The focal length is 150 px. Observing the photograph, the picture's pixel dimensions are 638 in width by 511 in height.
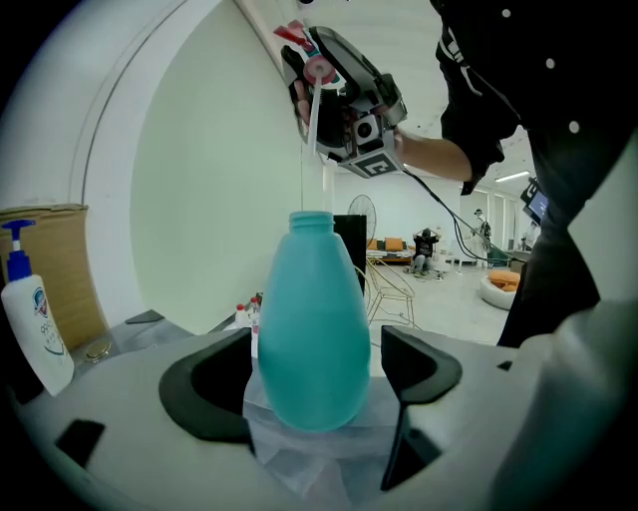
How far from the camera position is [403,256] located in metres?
4.18

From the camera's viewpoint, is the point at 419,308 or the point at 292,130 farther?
the point at 419,308

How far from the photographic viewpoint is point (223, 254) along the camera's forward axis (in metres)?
0.68

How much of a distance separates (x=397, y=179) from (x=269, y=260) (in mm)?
4578

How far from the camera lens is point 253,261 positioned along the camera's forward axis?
924mm

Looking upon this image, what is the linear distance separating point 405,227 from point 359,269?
391.8 cm

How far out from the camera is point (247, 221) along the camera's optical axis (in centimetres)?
84.7

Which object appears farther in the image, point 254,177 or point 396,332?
point 254,177

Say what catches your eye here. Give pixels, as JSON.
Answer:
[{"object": "bottle", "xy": [314, 328]}]

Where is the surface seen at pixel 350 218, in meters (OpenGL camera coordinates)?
(0.216, 0.255, -1.067)

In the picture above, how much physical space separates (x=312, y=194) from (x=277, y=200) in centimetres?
125.1

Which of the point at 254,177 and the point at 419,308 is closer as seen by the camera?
the point at 254,177

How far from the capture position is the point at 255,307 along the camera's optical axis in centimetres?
70.8

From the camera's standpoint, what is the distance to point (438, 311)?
5.706 ft

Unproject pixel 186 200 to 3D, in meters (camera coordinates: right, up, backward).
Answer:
(-0.517, 0.205, -0.452)

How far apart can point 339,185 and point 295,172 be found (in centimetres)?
322.2

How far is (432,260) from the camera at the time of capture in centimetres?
348.4

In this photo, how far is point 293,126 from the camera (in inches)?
54.32
